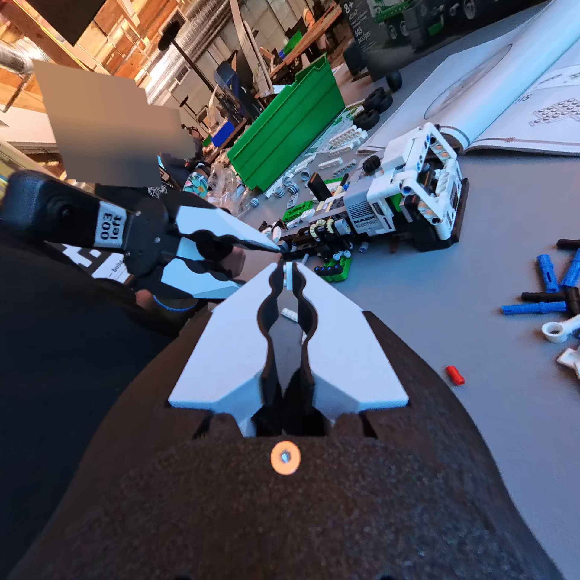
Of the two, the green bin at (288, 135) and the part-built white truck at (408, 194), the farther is the green bin.
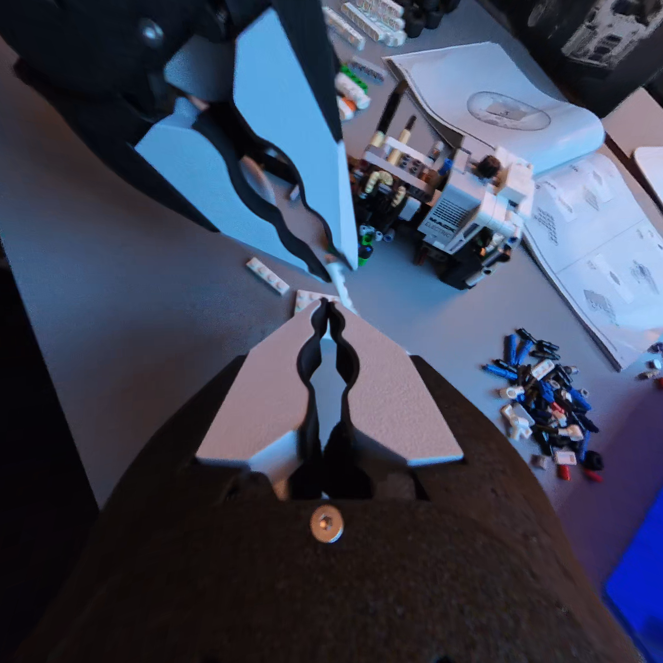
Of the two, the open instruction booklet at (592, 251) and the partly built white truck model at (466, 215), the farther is the open instruction booklet.
